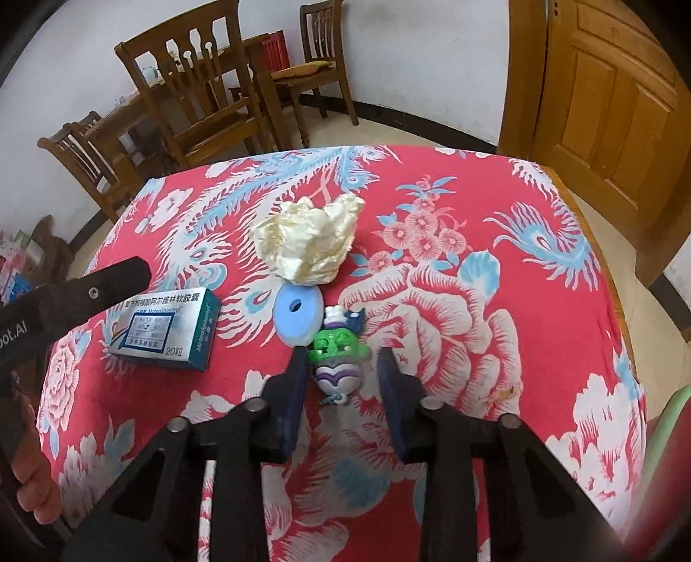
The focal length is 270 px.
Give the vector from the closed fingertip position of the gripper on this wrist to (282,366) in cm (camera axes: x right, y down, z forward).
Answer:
(-3.3, 0.6, 0.6)

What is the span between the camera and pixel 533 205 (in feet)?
0.571

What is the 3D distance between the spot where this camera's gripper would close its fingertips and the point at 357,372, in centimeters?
1.4

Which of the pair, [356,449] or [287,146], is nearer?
[356,449]

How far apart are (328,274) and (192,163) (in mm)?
960

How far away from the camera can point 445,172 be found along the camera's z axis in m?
0.209

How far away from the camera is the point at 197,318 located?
0.137 meters

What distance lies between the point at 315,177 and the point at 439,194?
4.34 inches

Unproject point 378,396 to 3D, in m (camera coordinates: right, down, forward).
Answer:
(0.017, 0.053, 0.119)

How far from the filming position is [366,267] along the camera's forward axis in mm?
163

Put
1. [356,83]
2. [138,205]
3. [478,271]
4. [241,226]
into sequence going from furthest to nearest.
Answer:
[356,83] > [138,205] > [241,226] > [478,271]

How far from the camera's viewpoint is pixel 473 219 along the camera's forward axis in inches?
6.82

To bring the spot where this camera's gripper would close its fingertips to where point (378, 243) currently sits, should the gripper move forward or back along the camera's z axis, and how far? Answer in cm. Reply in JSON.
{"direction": "forward", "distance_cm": 4.2}

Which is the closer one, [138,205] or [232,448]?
[232,448]

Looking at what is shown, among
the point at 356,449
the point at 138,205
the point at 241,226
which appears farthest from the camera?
the point at 138,205

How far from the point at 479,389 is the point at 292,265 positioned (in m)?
0.110

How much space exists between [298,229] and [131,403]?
0.169 meters

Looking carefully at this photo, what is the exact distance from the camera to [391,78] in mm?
1131

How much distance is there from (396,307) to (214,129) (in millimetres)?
1021

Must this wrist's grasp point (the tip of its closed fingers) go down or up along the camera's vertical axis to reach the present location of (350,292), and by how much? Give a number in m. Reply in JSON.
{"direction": "up", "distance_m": 0.033}

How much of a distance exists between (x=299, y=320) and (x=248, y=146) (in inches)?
55.33

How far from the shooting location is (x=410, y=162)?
0.733ft

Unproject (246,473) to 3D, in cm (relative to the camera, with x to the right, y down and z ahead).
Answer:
(-2.4, 4.5, 5.0)

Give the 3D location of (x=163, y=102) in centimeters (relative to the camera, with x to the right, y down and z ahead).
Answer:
(-60.9, -62.3, 58.0)

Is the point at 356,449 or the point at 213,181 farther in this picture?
the point at 213,181

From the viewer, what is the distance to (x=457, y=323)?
0.437ft

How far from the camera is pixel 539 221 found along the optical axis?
0.163 metres
